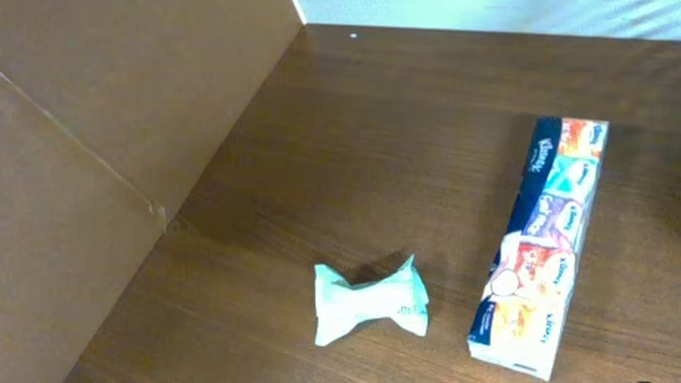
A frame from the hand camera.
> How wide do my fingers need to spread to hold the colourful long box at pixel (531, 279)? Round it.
~7 cm
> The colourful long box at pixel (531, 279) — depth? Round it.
~42 cm
